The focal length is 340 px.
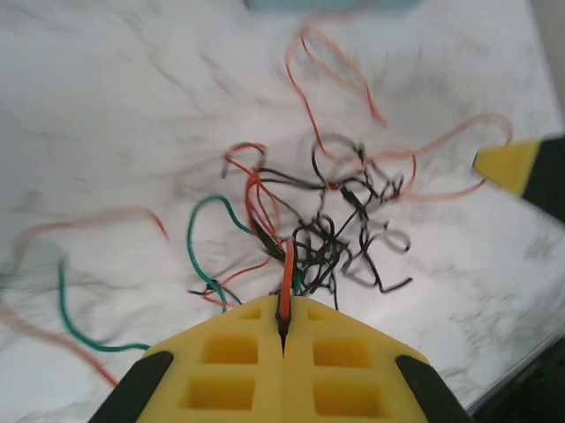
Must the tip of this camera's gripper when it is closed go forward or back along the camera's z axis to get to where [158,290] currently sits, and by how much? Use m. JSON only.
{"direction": "forward", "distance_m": 0.122}

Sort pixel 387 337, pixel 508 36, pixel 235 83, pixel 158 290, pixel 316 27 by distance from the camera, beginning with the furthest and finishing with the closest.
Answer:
pixel 508 36 > pixel 316 27 > pixel 235 83 > pixel 158 290 > pixel 387 337

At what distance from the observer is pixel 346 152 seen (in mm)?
302

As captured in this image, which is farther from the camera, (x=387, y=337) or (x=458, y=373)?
(x=458, y=373)

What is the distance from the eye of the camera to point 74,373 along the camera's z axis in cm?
19.2

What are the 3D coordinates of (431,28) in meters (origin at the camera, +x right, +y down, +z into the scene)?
(0.168, -0.204, 0.381)

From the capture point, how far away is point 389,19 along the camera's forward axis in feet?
1.15

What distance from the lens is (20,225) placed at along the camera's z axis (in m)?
0.19

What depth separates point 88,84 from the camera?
215mm

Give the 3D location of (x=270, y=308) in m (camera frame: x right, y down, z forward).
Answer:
(-0.002, 0.024, 0.083)

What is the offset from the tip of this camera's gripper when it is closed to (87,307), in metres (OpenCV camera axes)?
(-0.114, 0.026, 0.104)

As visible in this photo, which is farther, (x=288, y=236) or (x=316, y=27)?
(x=316, y=27)

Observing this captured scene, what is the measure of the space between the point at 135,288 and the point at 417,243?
24.8 cm

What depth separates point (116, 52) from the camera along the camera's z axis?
225 mm

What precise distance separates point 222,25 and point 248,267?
186 mm

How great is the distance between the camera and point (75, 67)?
21.2 centimetres

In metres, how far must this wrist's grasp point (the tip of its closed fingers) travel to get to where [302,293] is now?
0.17

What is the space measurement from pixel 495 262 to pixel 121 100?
397mm

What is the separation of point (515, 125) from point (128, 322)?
486mm

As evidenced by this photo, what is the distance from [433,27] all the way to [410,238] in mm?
244

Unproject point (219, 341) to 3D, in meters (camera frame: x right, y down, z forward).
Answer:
(-0.013, 0.028, 0.072)

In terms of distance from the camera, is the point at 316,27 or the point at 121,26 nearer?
the point at 121,26

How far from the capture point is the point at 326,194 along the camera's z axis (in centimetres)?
28.6

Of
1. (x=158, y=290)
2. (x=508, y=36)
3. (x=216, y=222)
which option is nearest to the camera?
(x=158, y=290)

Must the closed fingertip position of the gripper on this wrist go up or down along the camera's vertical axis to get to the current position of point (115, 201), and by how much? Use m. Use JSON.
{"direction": "up", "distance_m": 0.036}

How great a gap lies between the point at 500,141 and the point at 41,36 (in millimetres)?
463

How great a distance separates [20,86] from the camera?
0.650ft
